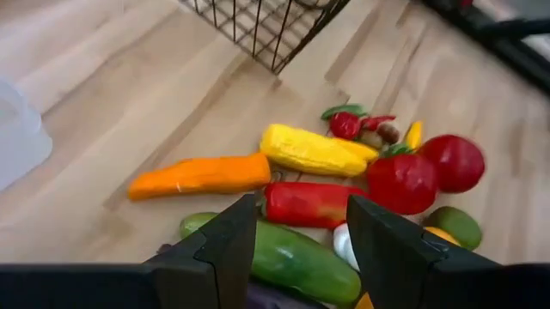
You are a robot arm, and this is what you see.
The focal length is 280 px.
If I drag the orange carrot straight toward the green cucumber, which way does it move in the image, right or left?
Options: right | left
right
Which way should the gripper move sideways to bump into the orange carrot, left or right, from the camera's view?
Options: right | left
left
